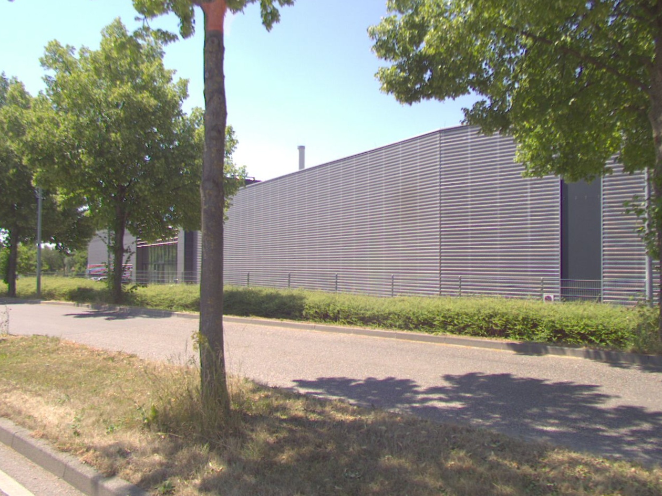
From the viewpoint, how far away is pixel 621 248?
60.4 feet

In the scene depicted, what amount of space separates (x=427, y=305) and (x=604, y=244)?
8.25 m

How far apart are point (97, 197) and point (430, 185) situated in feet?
45.2

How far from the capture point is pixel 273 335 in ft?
34.8

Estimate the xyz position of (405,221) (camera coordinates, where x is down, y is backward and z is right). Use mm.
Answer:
(-1218, -24813, 3545)

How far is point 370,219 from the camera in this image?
88.8ft

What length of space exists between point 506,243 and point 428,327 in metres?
8.32

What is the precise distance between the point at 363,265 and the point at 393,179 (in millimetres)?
4693

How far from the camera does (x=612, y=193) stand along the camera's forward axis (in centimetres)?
1852

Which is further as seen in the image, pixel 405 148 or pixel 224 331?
pixel 405 148

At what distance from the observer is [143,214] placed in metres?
20.6

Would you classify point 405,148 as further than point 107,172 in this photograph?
Yes

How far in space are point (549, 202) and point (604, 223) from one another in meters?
2.07

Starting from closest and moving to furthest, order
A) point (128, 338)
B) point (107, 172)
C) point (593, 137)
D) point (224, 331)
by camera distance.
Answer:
point (593, 137)
point (128, 338)
point (224, 331)
point (107, 172)

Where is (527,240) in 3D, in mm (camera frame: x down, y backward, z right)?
(-285, -20439, 7652)

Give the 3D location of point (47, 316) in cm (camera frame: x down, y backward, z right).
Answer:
(201, -1567, -854)

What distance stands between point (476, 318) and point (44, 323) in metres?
11.4

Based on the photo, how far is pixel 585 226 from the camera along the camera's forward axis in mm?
19191

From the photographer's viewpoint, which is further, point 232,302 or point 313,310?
point 232,302

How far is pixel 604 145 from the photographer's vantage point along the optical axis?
10.1 metres

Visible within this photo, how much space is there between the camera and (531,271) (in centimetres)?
2034

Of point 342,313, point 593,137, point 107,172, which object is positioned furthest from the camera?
point 107,172

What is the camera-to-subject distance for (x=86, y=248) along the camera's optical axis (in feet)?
90.9
